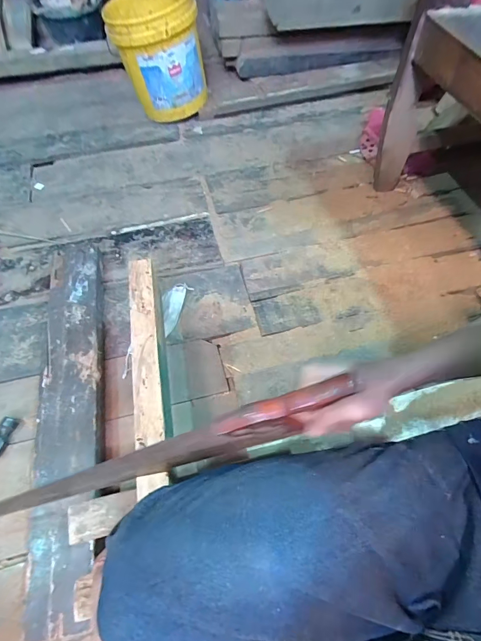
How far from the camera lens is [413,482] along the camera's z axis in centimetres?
30.4

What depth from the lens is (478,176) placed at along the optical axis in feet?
3.379

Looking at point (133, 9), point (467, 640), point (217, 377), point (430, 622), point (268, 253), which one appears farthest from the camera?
point (133, 9)

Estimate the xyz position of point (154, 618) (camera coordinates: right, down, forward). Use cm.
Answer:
(-6.8, 23.8, 24.9)

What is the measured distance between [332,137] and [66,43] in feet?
3.480

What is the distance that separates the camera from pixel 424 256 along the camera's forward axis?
2.937 ft

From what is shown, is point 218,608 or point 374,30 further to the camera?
point 374,30

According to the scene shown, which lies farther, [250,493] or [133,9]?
[133,9]

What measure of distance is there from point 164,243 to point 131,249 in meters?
0.087

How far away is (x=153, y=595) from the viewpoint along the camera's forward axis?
0.840 feet

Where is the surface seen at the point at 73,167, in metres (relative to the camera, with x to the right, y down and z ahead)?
(-0.511, -0.460, 1.091)

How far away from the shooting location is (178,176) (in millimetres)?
1069

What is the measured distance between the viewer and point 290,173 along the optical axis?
1.084m

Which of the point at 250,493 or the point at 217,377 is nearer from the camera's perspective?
the point at 250,493

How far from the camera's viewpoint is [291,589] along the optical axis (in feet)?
0.851

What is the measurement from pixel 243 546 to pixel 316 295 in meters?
0.641

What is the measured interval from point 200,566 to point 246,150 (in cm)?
114.0

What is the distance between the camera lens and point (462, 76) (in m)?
0.647

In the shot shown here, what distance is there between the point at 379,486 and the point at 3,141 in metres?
1.425

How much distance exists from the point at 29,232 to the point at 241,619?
3.285ft

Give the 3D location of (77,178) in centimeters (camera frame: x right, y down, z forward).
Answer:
(-48.6, -41.5, 105.9)

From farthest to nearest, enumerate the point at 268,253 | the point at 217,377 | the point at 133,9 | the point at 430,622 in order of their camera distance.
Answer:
the point at 133,9 → the point at 268,253 → the point at 217,377 → the point at 430,622

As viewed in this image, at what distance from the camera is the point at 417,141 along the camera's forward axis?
3.023ft
